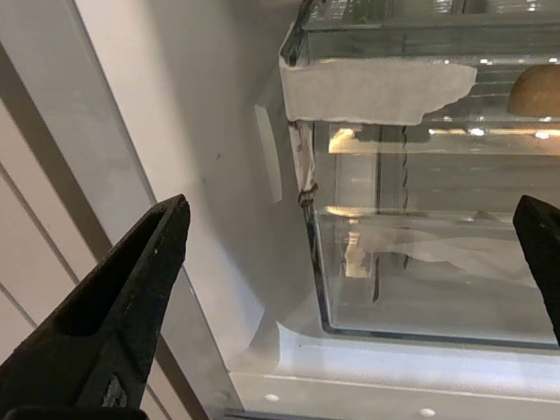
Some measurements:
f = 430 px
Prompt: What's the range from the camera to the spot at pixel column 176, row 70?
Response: ~141 mm

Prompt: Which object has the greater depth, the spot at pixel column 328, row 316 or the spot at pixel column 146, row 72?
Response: the spot at pixel column 328, row 316

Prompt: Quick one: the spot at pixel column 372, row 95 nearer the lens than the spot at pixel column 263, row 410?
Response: yep

